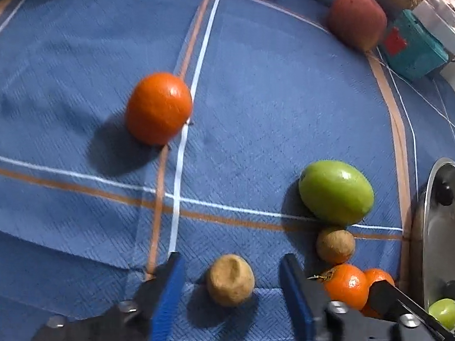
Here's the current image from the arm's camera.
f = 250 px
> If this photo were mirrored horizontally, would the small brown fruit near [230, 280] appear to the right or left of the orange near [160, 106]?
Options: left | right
left
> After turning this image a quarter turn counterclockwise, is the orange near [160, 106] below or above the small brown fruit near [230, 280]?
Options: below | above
below
